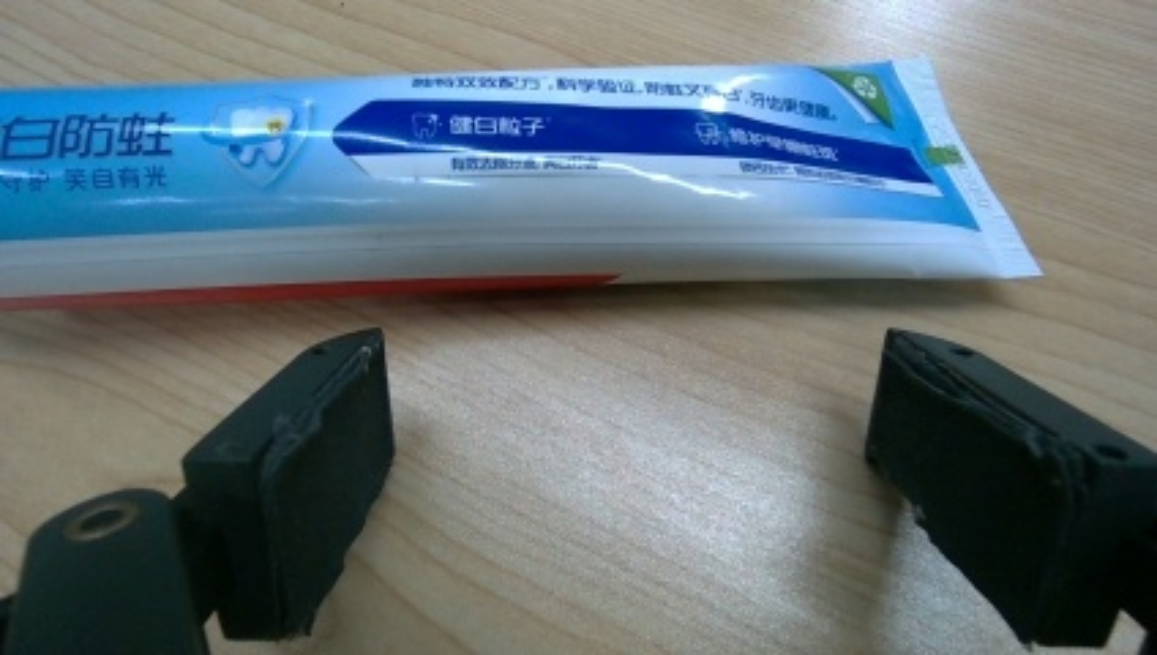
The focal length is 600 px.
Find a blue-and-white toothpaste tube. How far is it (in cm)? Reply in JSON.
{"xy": [495, 178], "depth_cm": 9.8}
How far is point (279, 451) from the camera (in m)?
0.061
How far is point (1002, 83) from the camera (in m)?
0.146
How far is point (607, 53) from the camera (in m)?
0.152
